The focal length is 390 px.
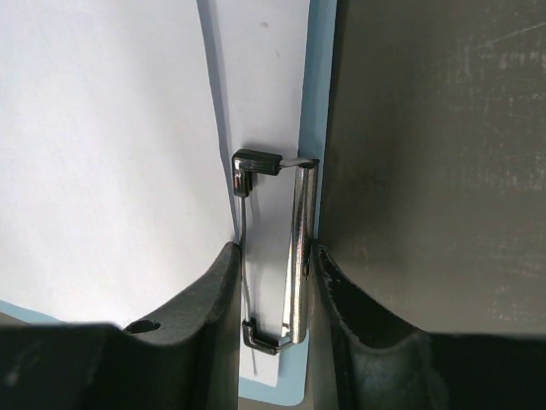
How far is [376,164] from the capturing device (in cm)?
12.5

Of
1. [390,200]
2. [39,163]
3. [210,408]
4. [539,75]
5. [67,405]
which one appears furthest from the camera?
[39,163]

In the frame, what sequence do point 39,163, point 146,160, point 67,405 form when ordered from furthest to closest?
point 39,163
point 146,160
point 67,405

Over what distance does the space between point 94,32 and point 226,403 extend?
126 millimetres

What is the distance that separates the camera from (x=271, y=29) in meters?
0.113

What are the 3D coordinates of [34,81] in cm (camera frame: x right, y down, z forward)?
(-9.5, -4.9, 15.5)

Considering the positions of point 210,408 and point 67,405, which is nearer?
point 67,405

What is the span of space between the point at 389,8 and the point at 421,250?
0.081 metres

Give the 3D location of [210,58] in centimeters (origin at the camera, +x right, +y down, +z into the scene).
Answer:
(-2.0, -4.7, 12.5)

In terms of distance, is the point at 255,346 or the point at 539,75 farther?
the point at 255,346

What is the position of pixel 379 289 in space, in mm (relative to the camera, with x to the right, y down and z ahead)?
(42, 34, 153)

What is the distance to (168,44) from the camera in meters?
0.128

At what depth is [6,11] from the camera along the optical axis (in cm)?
14.2

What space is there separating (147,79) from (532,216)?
136 millimetres

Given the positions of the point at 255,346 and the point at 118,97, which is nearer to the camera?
the point at 118,97

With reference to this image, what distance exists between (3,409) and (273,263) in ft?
0.430

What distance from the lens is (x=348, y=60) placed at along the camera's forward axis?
0.111 metres

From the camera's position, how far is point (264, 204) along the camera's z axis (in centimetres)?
14.5

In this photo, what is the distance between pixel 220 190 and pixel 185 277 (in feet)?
0.195

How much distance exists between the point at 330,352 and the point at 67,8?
0.138 metres

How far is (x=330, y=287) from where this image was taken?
9.9 centimetres

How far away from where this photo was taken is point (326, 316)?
0.282 feet

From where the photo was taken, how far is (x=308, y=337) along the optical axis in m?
0.180
